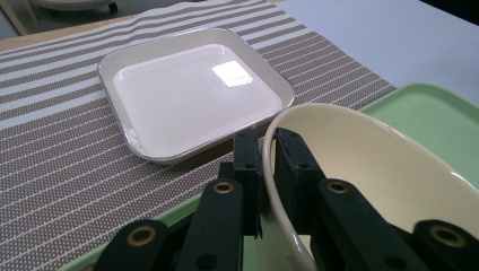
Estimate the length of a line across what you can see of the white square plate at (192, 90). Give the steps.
Actual size ≈ 15.5 cm
Opposite edges: (117, 121), (258, 54)
Size in the image = √((258 − 117)² + (121 − 54)²) = 156 px
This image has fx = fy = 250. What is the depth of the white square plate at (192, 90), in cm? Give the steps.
Depth = focal length × actual size ÷ size in the image = 250 × 15.5 ÷ 156 = 24.8 cm
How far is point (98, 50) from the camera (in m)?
0.276
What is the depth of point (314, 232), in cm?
7.1
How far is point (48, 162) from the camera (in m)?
0.182
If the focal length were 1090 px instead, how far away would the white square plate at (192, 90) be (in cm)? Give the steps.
Depth = focal length × actual size ÷ size in the image = 1090 × 15.5 ÷ 156 = 108.3 cm
